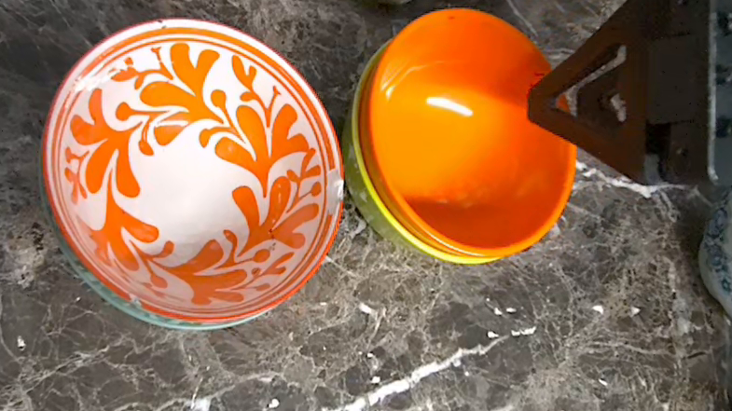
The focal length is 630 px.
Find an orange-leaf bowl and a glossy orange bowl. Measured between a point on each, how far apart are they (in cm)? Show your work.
Orange-leaf bowl: at (192, 159), depth ≈ 28.0 cm
Glossy orange bowl: at (472, 174), depth ≈ 32.5 cm
Gap in the image plane ≈ 13.6 cm
Depth gap = 32.5 − 28.0 = 4.5 cm
Straight-line distance = √(gap in the image plane² + depth gap²) = √(13.6² + 4.5²) = 14.3 cm
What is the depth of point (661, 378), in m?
0.384
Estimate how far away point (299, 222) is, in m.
0.263
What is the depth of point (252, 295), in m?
0.236
